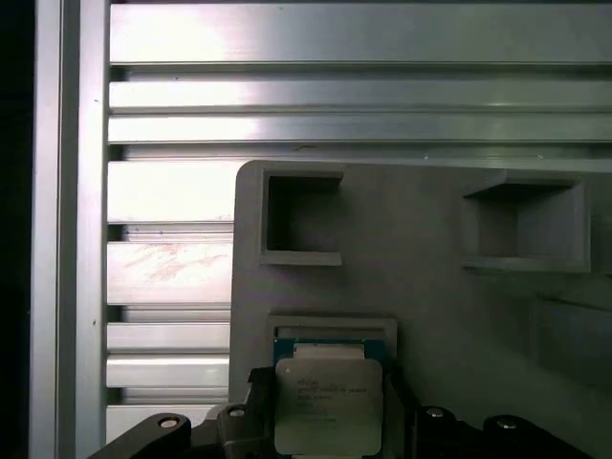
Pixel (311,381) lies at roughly 15 centimetres from the camera.
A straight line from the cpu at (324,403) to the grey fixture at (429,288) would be 7 centimetres long.
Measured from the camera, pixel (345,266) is 18 centimetres away.
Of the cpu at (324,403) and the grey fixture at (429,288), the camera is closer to the cpu.
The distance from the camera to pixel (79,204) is 19 centimetres.
